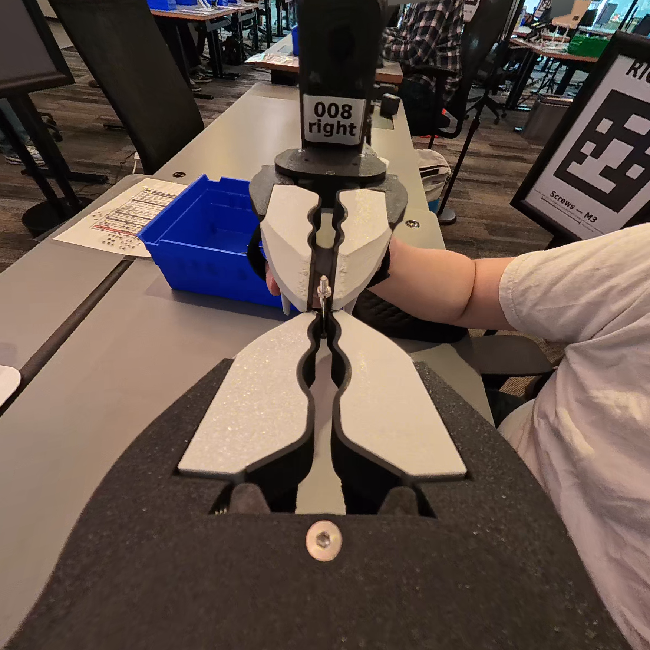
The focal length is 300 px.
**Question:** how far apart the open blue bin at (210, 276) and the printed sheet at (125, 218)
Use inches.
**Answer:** Roughly 13 in

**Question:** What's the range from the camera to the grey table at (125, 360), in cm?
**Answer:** Roughly 40 cm

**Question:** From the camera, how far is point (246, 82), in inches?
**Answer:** Roughly 168 in

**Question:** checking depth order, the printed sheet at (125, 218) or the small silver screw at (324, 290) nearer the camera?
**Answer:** The small silver screw

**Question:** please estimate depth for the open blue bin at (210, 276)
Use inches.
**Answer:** Roughly 18 in

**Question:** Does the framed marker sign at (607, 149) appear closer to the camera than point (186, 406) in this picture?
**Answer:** No

